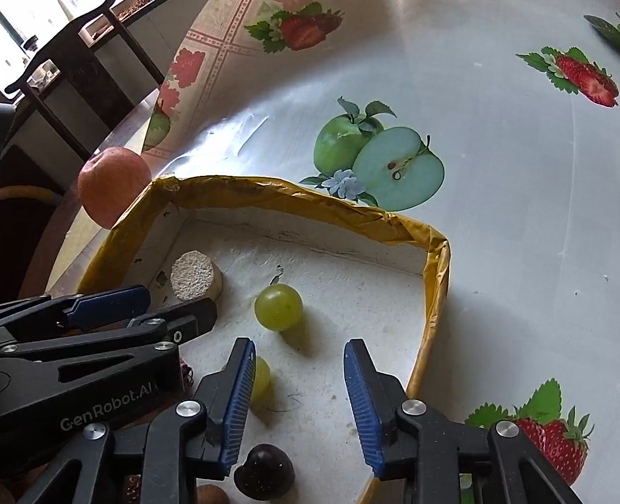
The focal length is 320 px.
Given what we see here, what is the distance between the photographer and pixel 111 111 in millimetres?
844

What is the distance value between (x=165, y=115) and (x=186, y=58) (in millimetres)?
62

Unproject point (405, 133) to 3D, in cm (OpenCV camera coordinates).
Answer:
(6.2, -7.6, 19.2)

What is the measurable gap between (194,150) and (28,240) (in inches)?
44.83

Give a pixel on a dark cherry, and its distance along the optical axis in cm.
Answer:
[264,472], 11.1 cm

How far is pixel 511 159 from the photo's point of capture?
160 mm

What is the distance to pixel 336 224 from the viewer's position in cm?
16.1

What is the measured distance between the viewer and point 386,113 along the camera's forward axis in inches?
7.95

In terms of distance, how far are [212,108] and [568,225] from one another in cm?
29.8

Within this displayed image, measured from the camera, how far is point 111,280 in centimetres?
18.0

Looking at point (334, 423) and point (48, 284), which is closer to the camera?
point (334, 423)

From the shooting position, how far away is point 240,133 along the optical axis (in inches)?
9.85

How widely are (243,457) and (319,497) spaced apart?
4.4 centimetres

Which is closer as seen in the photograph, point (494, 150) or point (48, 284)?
point (494, 150)

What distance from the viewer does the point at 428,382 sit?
13.3 cm

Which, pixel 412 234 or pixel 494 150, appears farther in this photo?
pixel 494 150

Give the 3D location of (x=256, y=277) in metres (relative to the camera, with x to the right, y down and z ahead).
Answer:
(-0.031, 0.015, 0.185)

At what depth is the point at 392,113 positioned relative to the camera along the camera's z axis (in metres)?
0.200
